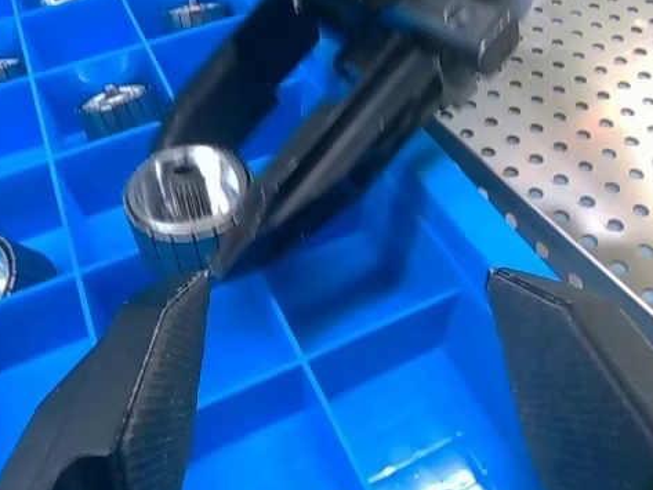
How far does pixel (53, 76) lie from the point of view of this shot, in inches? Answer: 8.8in.
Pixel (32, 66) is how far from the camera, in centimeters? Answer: 22.9cm.
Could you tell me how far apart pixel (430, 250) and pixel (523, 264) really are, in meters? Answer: 0.033m.
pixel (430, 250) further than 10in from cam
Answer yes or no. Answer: No.
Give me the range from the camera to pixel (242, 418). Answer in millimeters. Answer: 158mm.
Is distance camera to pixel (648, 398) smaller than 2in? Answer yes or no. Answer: No.
